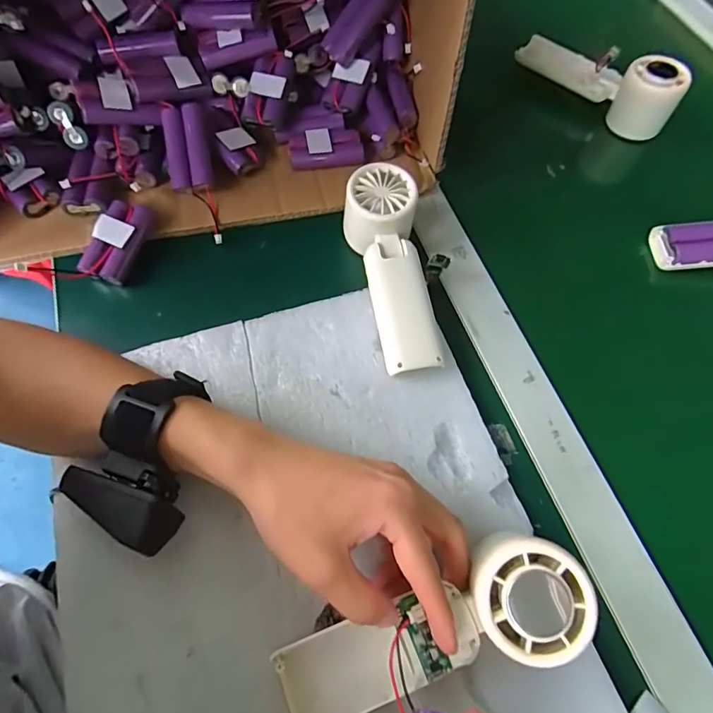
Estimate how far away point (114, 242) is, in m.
0.365
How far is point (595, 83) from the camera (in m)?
0.447
